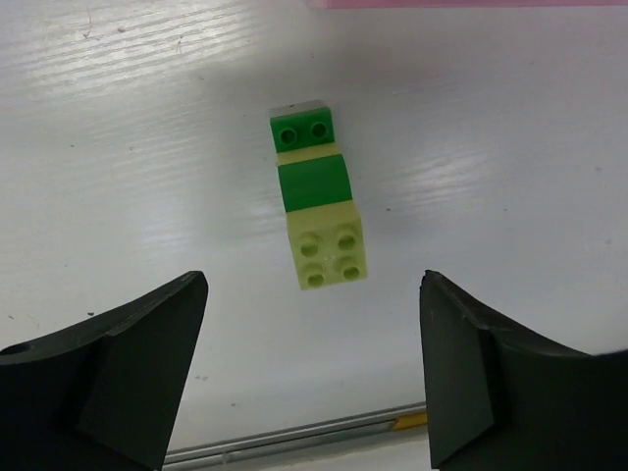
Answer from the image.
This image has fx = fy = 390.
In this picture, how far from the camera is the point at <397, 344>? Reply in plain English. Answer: Roughly 0.30 m from the viewpoint.
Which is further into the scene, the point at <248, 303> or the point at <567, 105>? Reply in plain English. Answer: The point at <248, 303> is deeper.
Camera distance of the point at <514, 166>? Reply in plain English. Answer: It's roughly 0.23 m from the lens.
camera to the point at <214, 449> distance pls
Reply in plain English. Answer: Its depth is about 0.34 m.
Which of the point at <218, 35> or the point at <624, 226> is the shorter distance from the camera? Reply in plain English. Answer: The point at <218, 35> is the nearer one.
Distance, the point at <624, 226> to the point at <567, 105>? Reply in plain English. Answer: About 0.11 m.
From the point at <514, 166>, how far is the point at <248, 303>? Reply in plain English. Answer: My estimate is 0.19 m.
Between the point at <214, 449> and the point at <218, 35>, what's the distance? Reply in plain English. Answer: Just about 0.33 m.
